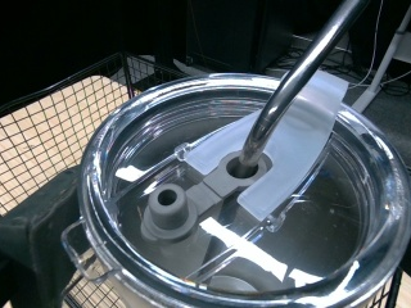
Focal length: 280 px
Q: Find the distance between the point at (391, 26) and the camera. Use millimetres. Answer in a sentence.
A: From the lens, the point at (391, 26) is about 1549 mm away.
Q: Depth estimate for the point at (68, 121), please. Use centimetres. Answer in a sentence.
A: In this image, the depth of the point at (68, 121) is roughly 49.2 cm.
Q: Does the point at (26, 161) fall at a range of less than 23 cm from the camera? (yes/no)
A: No
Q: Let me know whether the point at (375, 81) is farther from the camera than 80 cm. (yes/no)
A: Yes
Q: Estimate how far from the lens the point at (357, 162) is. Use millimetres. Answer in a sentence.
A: The estimated depth of the point at (357, 162) from the camera is 95 mm.
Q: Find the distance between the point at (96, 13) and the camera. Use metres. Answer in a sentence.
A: The point at (96, 13) sits 1.277 m from the camera.
